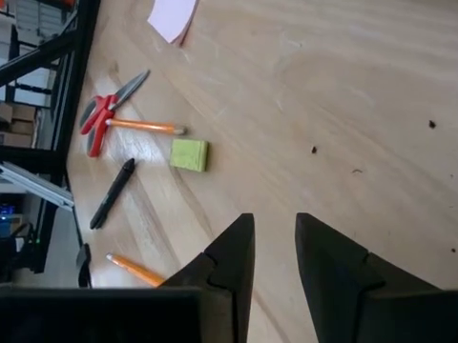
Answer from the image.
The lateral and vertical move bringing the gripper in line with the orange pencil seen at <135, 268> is one hundred six millimetres left and one hundred sixteen millimetres down.
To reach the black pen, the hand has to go left.
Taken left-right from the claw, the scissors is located one hundred ninety-three millimetres left.
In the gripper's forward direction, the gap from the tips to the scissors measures two hundred eighty-four millimetres.
